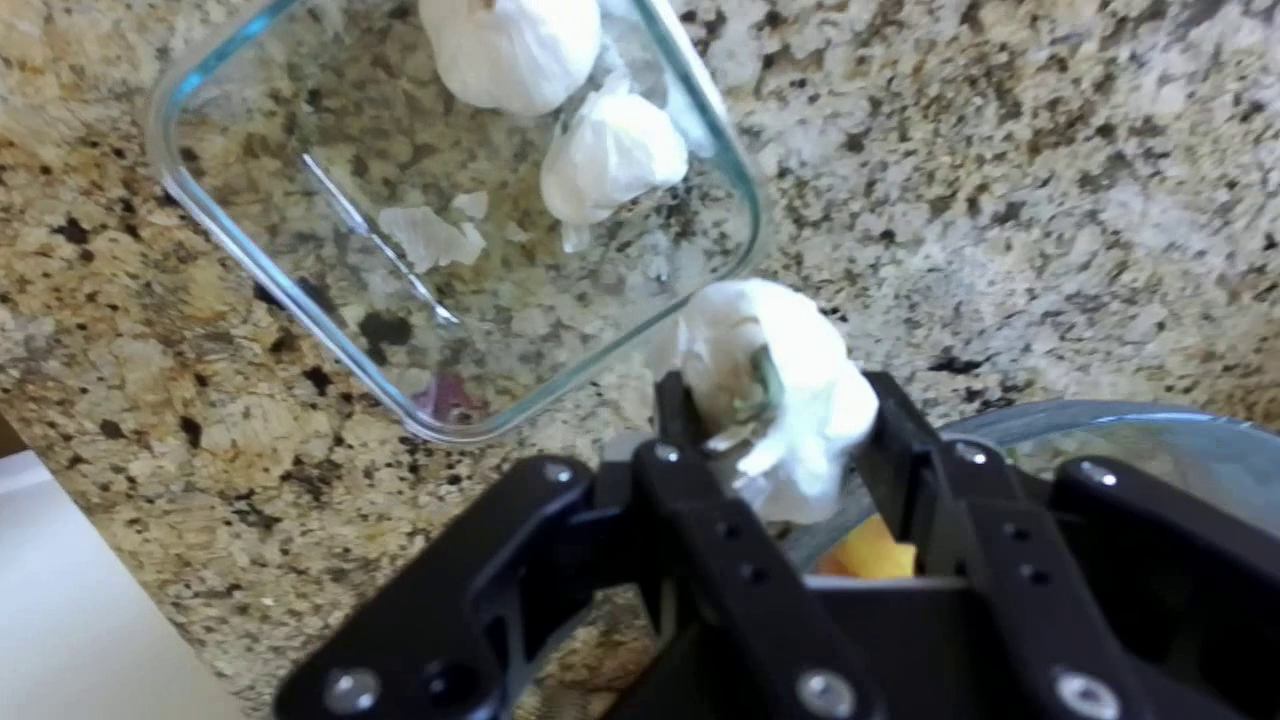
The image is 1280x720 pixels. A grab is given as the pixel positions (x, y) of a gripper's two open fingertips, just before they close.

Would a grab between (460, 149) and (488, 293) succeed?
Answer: Yes

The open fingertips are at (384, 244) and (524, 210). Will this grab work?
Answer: No

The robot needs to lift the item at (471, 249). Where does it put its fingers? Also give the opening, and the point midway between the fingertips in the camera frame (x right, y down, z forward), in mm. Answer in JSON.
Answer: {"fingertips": [[437, 162], [466, 287]], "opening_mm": 55, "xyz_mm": [-82, -58, 314]}

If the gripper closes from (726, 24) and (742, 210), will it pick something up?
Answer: No

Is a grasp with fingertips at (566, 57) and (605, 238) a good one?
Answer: Yes

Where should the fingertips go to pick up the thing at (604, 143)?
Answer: [[561, 69], [638, 219]]

